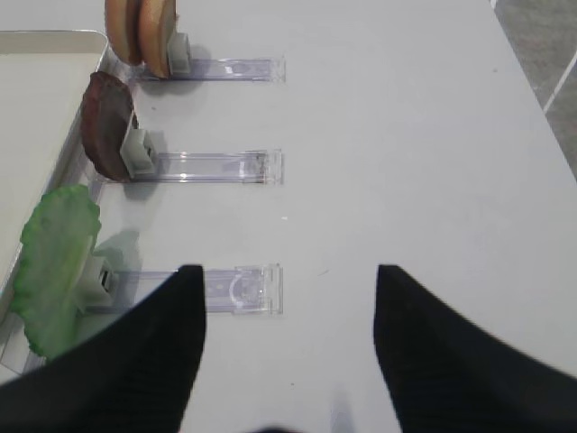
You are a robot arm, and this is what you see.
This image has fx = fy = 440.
Is the seeded reddish top bun at <123, 13> leftward or rightward of the gripper?
Left
what's the forward distance to the seeded reddish top bun at <123, 13> from the fingertips along the gripper's pointing direction
~0.344 meters
To point directly at the seeded reddish top bun at <123, 13>, which way does the arm need to shift in the wrist camera view, upward or downward?
Up
